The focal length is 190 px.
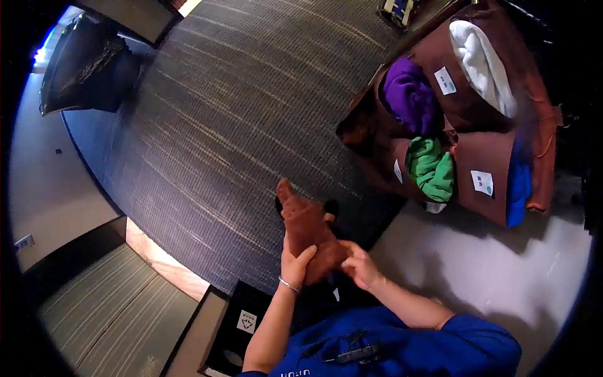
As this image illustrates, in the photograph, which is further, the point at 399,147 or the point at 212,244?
the point at 212,244

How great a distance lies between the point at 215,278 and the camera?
1144 millimetres

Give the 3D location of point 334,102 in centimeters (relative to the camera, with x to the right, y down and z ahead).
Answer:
(16.7, -45.5, 96.7)

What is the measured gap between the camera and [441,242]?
21.65 inches

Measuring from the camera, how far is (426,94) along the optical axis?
0.916 feet

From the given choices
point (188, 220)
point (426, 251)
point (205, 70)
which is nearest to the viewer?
point (426, 251)

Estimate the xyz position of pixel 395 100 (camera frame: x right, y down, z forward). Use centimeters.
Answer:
(17.7, -16.5, 31.4)

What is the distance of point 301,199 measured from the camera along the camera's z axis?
40.9cm

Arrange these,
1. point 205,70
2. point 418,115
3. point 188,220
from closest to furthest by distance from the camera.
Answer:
point 418,115
point 205,70
point 188,220

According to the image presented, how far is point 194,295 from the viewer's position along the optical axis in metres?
1.14

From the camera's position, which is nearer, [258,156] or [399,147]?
[399,147]

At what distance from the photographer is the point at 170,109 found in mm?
952

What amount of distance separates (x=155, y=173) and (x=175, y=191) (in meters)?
0.22

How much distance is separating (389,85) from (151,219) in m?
1.55

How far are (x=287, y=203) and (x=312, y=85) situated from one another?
2.611 ft

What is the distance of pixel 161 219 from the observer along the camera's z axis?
107.1 centimetres

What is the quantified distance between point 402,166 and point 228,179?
924 millimetres

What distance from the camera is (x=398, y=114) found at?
0.33m

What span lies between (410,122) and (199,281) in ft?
4.95

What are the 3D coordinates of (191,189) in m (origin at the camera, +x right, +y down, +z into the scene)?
(-0.678, 0.021, 1.036)

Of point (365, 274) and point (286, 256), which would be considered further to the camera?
point (286, 256)

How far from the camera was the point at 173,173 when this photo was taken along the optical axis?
101.0 centimetres

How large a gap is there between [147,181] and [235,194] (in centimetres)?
71.3
